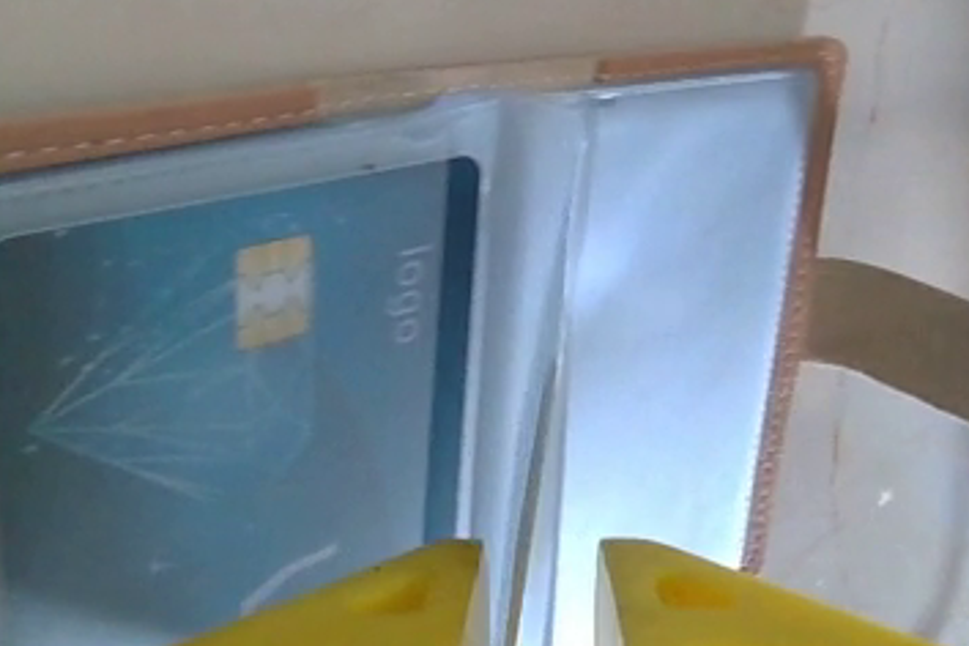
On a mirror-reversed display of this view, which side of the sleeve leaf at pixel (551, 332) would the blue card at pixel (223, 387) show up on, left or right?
right

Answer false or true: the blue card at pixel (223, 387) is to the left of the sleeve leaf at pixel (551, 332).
true

